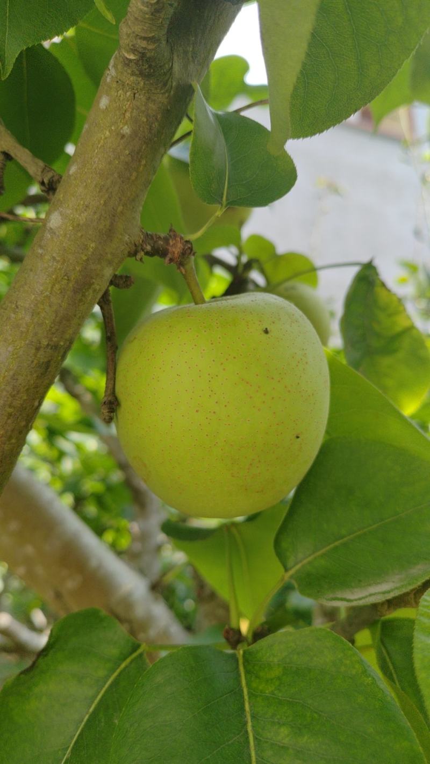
Which sits in front relative to the camera, the small twig at x=110, y=358 or the green leaf at x=243, y=556?
Answer: The small twig
Which sits in front relative to the camera, the leaf stem at x=231, y=582 or the red-speckled pear at x=222, y=403?
Answer: The red-speckled pear
Could you tell me the width of the pear stem at x=192, y=280?
Answer: 0.4cm
Give your best guess for how wide the red-speckled pear at x=222, y=403 is.
Answer: 6.5cm
What's the actual width across the leaf stem at x=231, y=582?
Answer: 0.2cm
What is the distance between the camera and the pear stem at x=192, y=280?
Answer: 28.8cm
how long the small twig at x=110, y=358 is?
Answer: 4.0cm
